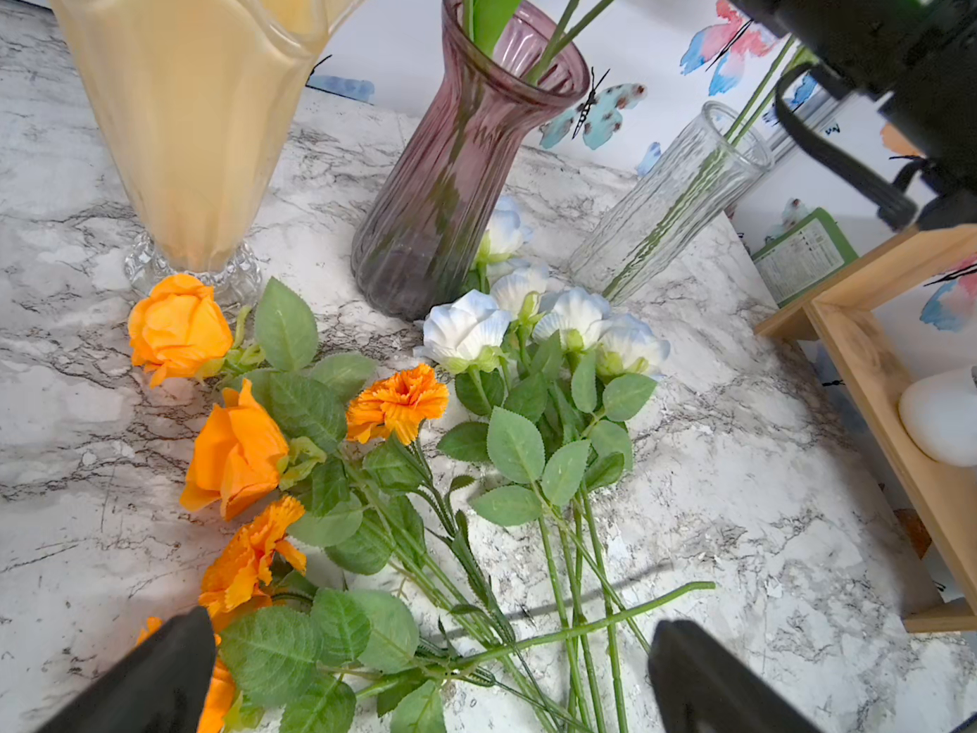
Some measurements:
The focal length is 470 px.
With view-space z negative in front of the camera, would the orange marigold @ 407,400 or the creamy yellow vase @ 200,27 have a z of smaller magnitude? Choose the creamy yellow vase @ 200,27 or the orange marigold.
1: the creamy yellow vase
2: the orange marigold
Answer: 1
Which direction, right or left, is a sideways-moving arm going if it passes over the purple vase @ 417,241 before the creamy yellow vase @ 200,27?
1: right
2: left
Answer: 2
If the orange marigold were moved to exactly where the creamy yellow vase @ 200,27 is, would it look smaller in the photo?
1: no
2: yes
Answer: 1
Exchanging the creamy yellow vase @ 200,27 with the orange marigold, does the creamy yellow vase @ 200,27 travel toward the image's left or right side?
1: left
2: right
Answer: 2
